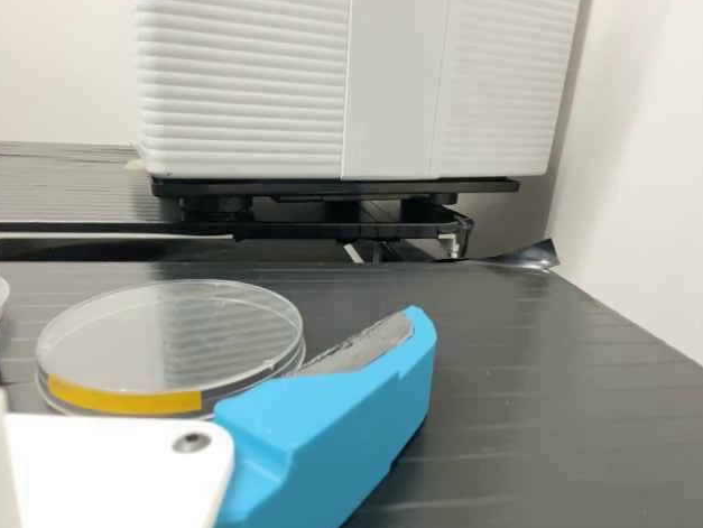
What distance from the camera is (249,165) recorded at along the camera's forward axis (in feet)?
1.053

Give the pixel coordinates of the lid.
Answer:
(178, 334)

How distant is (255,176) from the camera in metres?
0.325

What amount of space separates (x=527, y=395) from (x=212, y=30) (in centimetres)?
25.2

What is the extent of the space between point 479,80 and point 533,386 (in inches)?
9.99

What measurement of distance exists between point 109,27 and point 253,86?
0.730 metres

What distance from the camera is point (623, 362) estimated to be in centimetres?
18.7

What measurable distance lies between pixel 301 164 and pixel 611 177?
230 millimetres

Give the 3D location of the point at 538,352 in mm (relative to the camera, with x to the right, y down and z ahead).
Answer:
(71, 34, 192)

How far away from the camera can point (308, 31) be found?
1.000 feet

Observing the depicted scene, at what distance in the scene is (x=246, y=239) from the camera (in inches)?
15.35

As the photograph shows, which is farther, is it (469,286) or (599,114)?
(599,114)

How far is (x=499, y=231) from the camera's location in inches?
19.95

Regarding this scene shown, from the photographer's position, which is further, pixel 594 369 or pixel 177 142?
pixel 177 142

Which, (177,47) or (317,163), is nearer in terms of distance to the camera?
(177,47)

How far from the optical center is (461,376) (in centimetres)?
17.3

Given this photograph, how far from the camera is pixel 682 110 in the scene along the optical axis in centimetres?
32.2

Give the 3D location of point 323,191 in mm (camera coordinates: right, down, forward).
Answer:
(-20, -51, 356)
